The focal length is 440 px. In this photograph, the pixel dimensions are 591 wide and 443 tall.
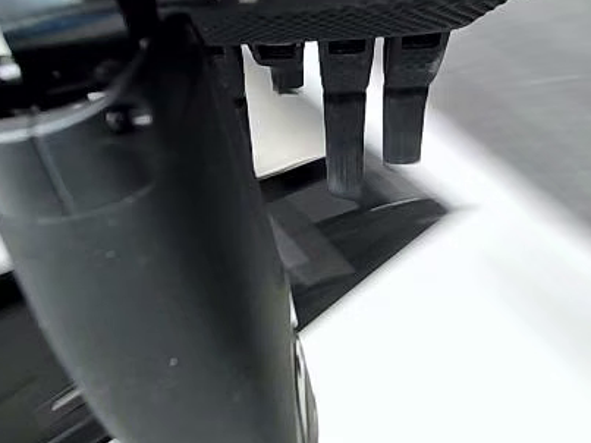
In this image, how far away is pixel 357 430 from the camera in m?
0.28

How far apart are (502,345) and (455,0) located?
0.38m

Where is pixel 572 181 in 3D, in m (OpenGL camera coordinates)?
(0.362, 0.053, -0.570)

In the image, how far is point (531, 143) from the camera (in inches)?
23.20

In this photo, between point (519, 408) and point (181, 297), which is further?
point (519, 408)

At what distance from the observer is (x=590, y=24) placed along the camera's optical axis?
1.650 feet

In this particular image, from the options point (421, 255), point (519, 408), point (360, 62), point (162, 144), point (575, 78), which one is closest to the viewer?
point (162, 144)

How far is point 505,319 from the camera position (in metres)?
0.40

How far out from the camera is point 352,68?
0.12 meters

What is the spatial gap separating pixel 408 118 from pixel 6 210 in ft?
0.36

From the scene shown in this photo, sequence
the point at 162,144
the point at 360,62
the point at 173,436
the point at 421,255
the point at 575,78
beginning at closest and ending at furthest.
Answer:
the point at 162,144, the point at 173,436, the point at 360,62, the point at 421,255, the point at 575,78

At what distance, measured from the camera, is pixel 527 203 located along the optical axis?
59.3 cm

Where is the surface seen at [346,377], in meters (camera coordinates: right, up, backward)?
(0.035, -0.104, -0.307)

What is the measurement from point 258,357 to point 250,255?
1.7 centimetres

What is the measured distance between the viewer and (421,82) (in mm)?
123

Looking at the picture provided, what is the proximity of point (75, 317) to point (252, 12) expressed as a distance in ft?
0.16

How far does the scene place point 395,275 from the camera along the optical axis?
399 mm

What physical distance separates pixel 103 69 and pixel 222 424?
0.06m

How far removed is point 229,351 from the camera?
0.07 m

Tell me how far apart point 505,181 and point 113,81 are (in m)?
0.66

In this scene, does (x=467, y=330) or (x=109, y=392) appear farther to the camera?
(x=467, y=330)

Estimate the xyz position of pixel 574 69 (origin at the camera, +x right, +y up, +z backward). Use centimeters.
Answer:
(34.5, 18.8, -52.8)

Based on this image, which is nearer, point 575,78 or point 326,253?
point 326,253
